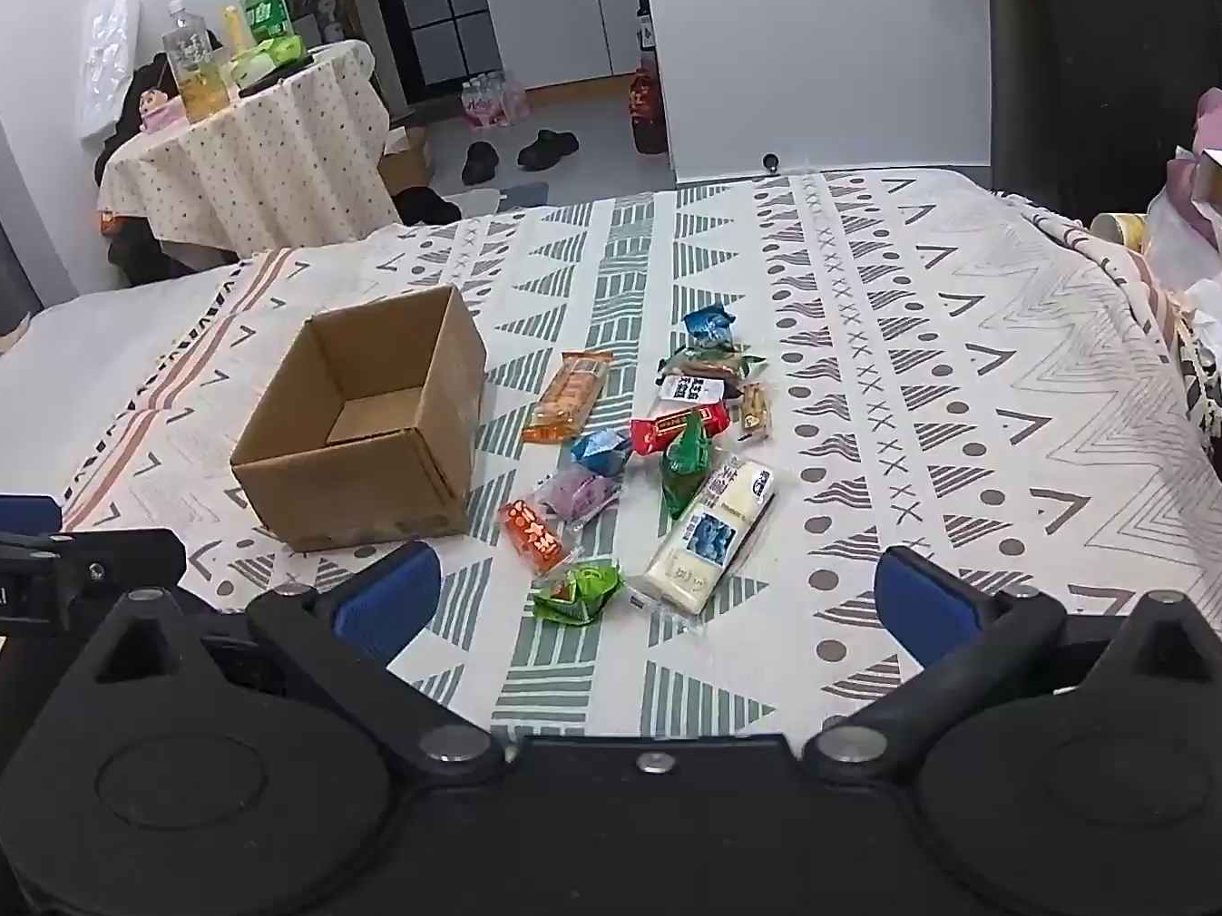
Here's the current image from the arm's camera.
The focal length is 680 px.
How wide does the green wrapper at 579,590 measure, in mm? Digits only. 35
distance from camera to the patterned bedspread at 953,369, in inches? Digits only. 20.3
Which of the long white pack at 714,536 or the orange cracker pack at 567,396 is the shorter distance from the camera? long white pack
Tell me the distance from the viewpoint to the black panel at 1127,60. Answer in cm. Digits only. 61.3
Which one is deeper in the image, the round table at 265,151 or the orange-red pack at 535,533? round table
